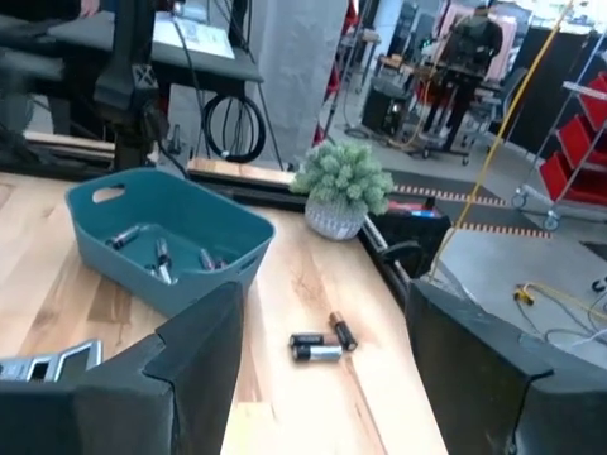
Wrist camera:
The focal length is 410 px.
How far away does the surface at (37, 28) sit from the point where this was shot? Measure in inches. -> 38.3 in
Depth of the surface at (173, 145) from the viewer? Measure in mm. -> 722 mm
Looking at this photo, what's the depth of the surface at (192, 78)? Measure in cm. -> 89.7 cm
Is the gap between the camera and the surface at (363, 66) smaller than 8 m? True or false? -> true
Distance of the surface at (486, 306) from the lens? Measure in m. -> 2.265 m
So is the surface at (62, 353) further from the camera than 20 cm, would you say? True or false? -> true
